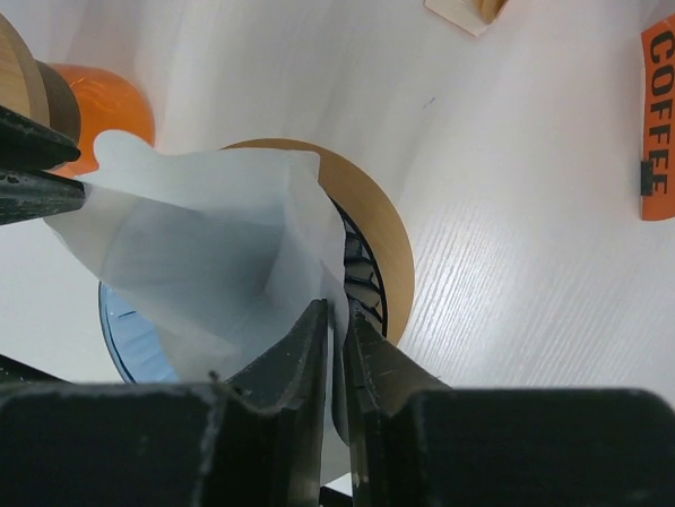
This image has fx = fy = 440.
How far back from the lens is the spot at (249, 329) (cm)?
16.8
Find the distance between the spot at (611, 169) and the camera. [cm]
30.7
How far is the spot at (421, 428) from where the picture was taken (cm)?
3.6
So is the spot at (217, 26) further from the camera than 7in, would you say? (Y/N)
Y
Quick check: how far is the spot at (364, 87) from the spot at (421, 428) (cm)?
30.9
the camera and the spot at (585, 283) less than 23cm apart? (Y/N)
N
